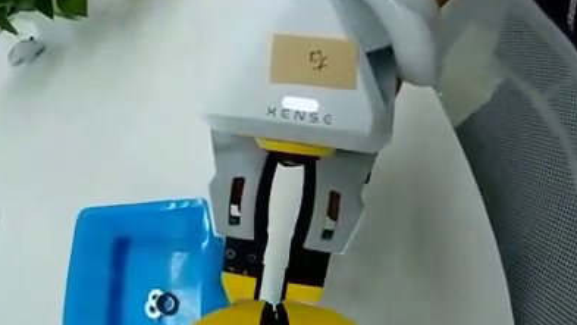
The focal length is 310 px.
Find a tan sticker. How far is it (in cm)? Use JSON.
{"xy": [310, 61], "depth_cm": 8.7}
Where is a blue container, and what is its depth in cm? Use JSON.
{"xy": [137, 252], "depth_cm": 25.3}
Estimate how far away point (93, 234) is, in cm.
22.8
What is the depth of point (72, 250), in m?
0.203
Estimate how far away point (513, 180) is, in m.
0.259
